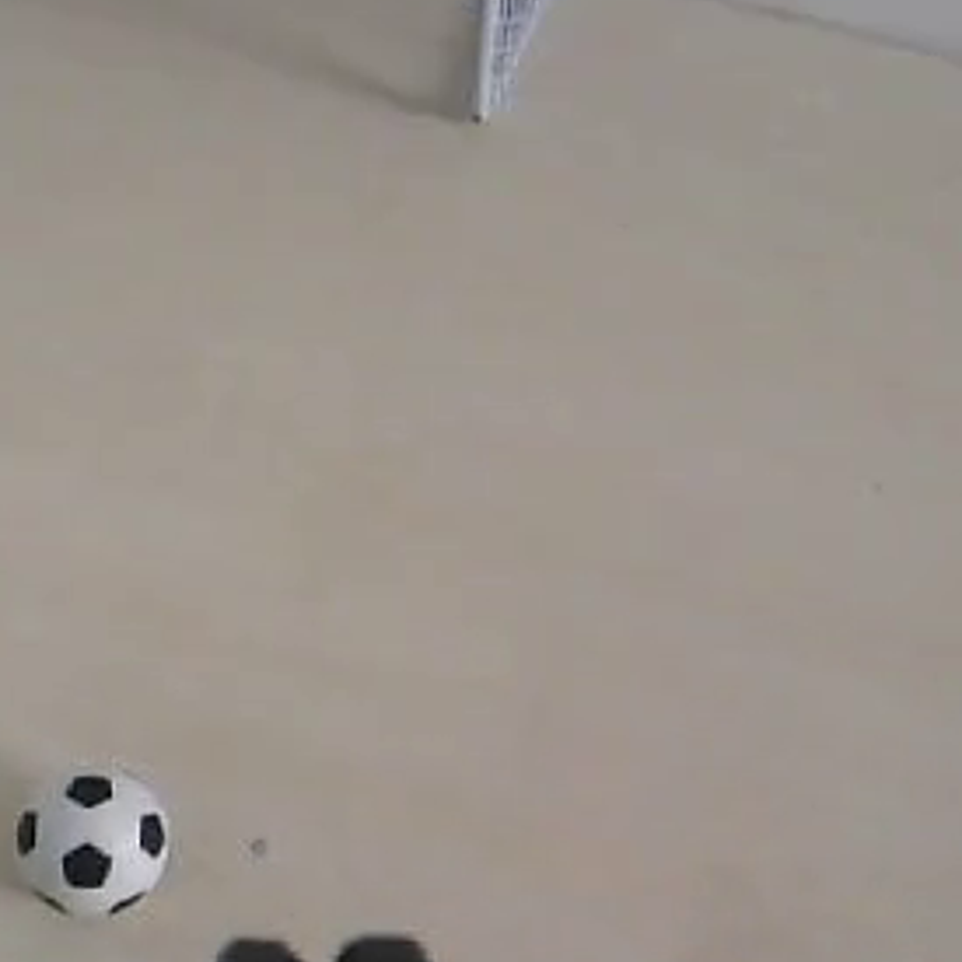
If the camera wanted to lean toward the soccer ball, which way would it lean, left or right?
Left.
If I push the soccer ball from its left side, will it move toward the centre or away from the centre of the photo?
Toward the centre.
